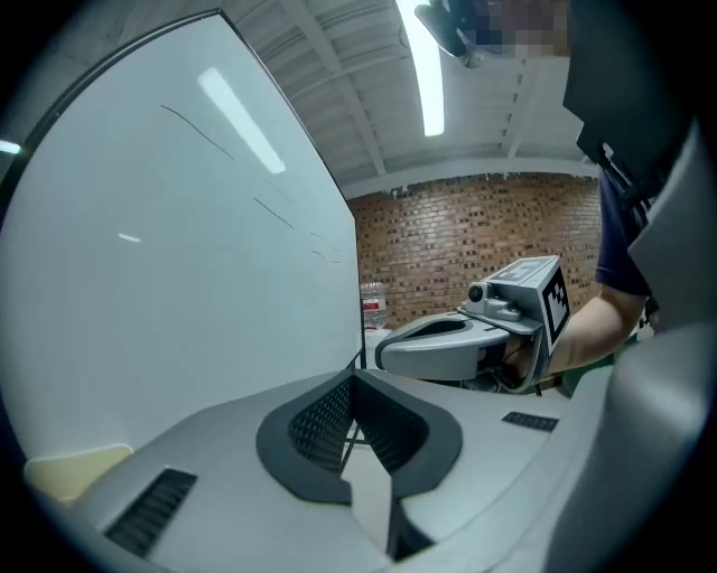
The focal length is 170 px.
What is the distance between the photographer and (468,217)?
4.992ft

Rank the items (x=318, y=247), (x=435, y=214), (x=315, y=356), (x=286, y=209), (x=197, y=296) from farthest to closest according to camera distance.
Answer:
1. (x=435, y=214)
2. (x=318, y=247)
3. (x=315, y=356)
4. (x=286, y=209)
5. (x=197, y=296)

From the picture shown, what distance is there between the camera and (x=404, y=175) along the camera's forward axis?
1836 mm

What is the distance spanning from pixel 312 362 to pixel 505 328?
42.4cm

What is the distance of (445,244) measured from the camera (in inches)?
62.62

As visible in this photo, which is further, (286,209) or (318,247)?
(318,247)

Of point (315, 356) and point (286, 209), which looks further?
point (315, 356)

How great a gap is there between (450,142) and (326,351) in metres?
2.462

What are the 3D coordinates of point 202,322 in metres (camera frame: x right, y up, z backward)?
(-0.187, -0.055, -0.166)

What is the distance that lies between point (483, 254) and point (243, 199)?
1.918 meters

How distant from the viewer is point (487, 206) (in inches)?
57.05

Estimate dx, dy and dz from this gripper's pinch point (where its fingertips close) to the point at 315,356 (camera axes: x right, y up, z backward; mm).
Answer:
(-109, -158, -322)

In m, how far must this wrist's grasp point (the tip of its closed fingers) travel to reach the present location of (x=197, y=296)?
0.209

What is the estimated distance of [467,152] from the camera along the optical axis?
1554 millimetres

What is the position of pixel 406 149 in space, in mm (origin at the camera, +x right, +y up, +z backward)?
(651, 1578, -1700)

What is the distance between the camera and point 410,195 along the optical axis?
1781 mm

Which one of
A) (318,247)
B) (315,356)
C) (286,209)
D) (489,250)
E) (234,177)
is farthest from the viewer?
(489,250)

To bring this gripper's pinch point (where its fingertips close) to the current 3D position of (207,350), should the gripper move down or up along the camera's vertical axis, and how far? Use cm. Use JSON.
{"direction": "down", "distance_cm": 3.8}

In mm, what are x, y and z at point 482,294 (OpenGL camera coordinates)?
(133, -16, -148)

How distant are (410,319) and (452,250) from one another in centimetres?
82.6

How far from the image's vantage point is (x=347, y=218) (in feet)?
3.119

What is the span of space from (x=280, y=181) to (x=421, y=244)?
1610 millimetres

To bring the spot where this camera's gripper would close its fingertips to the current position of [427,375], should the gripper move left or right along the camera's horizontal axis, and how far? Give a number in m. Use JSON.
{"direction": "right", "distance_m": 0.048}

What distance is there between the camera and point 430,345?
11.0 centimetres

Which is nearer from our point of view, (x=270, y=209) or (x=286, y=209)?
(x=270, y=209)

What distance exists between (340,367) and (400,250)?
143.9 centimetres

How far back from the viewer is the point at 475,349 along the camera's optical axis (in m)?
0.098
